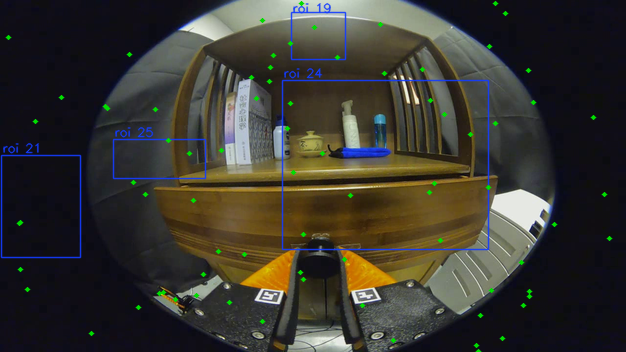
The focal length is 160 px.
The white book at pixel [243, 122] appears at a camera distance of 311 mm.
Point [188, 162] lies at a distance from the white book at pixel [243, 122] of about 158 mm.
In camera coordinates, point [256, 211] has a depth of 149 mm.
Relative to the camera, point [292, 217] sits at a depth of 147 mm.
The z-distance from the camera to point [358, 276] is 86 mm.
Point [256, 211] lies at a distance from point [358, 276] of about 114 mm.
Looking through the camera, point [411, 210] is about 140 mm away.
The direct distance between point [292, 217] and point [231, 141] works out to 333 mm.
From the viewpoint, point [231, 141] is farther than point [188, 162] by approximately 125 mm.
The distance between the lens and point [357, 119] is 497 mm.
